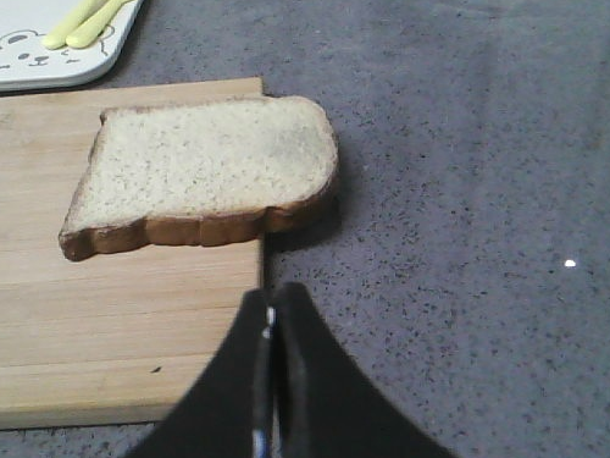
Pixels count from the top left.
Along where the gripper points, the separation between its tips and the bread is 193 millimetres.
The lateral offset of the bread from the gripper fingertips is 31 millimetres to the left.
